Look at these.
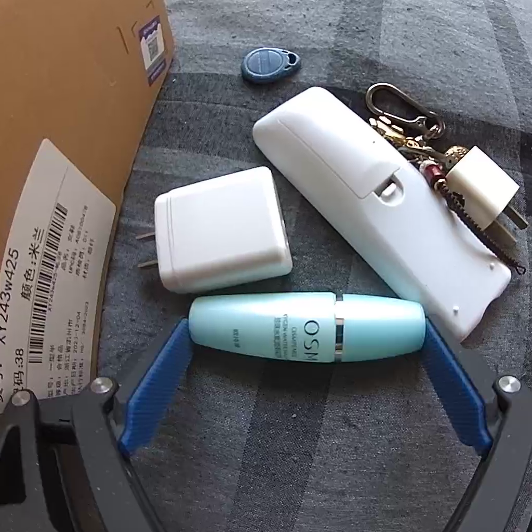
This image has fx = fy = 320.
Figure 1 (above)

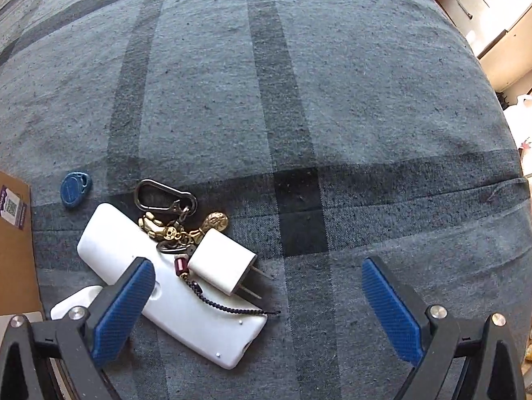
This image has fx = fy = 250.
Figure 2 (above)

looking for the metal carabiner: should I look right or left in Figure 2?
Left
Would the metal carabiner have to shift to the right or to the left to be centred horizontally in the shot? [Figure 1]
Left
